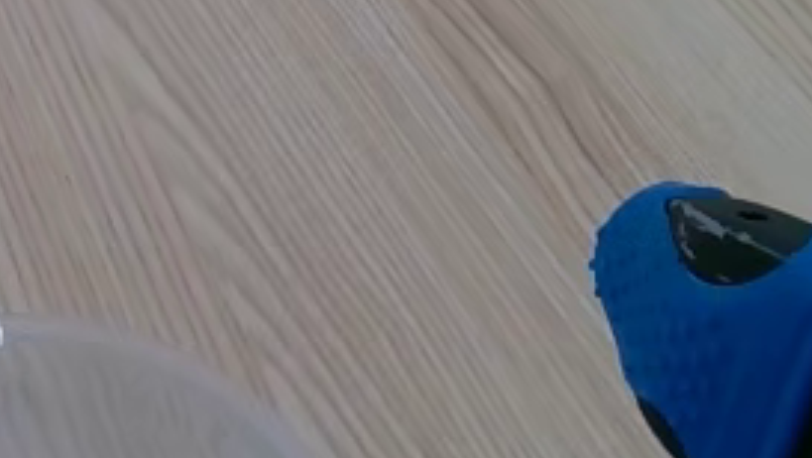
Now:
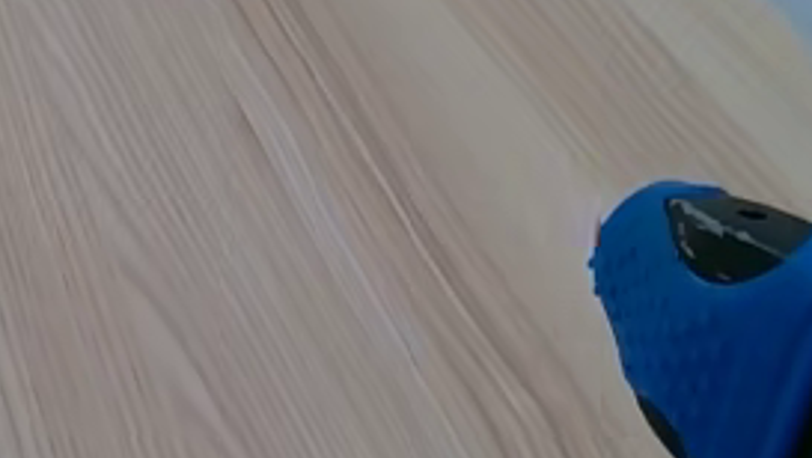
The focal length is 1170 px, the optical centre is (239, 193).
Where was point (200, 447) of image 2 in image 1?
[158, 141]
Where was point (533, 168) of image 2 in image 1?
out of view
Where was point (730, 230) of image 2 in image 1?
on the gripper
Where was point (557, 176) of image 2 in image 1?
out of view
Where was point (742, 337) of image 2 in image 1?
on the gripper
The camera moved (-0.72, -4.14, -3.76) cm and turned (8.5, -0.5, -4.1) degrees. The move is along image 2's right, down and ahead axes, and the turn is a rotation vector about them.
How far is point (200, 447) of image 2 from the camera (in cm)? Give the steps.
Same point in image 1: (158, 141)
Lens distortion: small
With the camera's turn undone = (158, 141) rotated by (-8.5, 0.5, 4.1) degrees = (166, 310)
Parallax in y = 310 - 447 = -137 px
Pixels from centre = 310 - 193 = 117 px
Depth = (focal length * move down - pixels from centre * move ahead) / parallax = (1170 * (-4.14) - 117 * (-3.76)) / (-137) = (-4843.8 - (-439.92)) / (-137) = -4403.88 / (-137) = 32.1 cm
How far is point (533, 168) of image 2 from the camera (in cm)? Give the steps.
Same point in image 1: out of view, so can't triangulate
Depth by eye: about 41.3 cm
